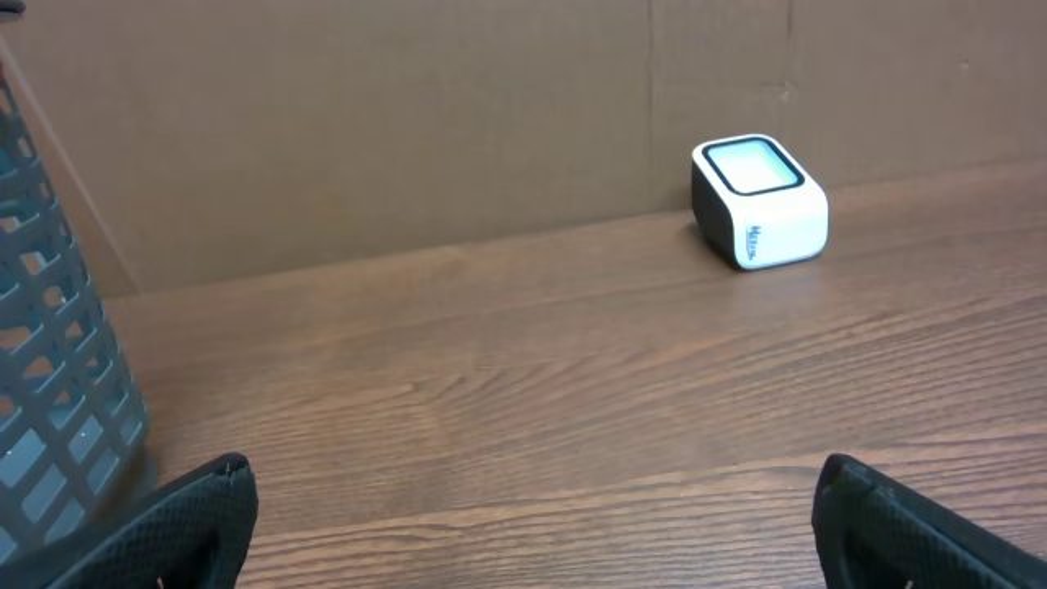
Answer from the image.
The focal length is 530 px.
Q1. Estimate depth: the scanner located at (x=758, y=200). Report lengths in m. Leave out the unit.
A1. 0.459

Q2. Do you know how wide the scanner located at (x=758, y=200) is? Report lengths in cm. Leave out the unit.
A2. 11.3

